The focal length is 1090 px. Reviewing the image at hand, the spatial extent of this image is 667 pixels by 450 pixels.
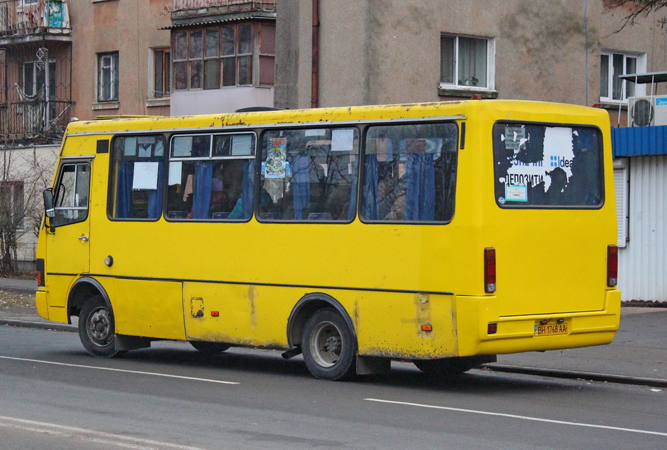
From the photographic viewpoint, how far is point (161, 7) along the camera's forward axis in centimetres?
3538

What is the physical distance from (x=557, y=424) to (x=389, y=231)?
3018 millimetres

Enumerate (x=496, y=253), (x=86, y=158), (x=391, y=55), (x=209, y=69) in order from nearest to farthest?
(x=496, y=253) → (x=86, y=158) → (x=391, y=55) → (x=209, y=69)

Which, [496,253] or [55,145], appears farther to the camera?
[55,145]

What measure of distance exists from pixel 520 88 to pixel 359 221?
1762 centimetres

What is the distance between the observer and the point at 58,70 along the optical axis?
38.3 m

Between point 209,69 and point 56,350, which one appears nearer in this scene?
point 56,350

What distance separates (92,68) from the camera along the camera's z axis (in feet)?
122

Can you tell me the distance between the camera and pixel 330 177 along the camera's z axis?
11836 mm

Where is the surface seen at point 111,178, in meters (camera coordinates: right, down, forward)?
(-2.86, -0.60, 14.05)

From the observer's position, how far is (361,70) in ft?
83.0

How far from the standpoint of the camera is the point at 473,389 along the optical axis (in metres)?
11.5

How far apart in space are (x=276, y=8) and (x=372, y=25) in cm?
350

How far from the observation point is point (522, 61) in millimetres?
28172

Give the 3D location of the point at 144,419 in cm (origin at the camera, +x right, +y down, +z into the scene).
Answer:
(-156, 161, 905)

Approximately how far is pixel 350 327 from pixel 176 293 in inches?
106

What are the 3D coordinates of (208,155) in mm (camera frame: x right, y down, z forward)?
(-1490, -820, 12992)

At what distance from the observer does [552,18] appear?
93.8 ft

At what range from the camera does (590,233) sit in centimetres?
1147

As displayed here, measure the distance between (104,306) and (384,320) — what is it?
4530 millimetres

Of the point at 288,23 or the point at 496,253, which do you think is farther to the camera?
the point at 288,23

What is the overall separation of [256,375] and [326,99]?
1432 cm

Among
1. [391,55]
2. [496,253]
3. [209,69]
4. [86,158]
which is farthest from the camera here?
[209,69]
